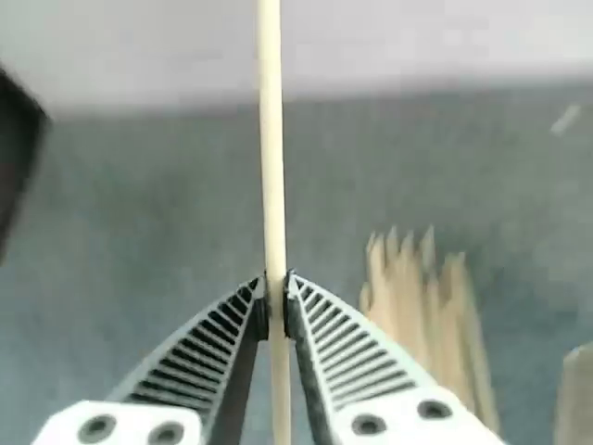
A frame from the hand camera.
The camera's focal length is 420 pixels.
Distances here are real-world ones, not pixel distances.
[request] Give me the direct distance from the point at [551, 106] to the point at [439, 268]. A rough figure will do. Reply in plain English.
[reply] A straight line from the point at [551, 106] to the point at [439, 268] would be 21 cm long.
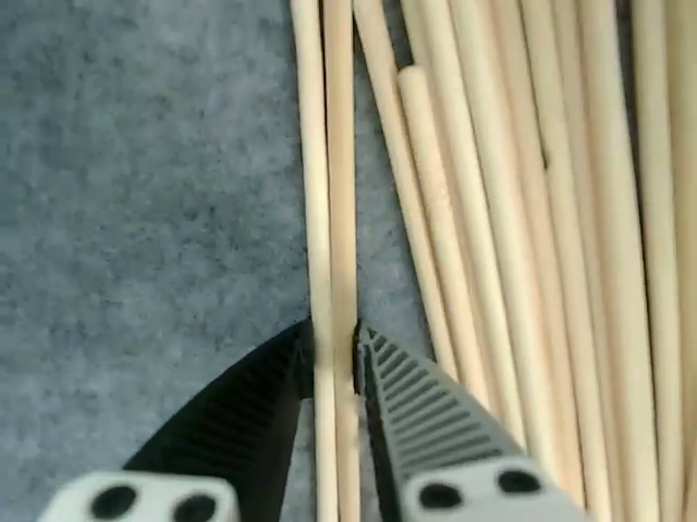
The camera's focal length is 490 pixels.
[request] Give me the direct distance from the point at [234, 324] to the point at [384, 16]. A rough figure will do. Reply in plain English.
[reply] A straight line from the point at [234, 324] to the point at [384, 16] would be 9 cm long.
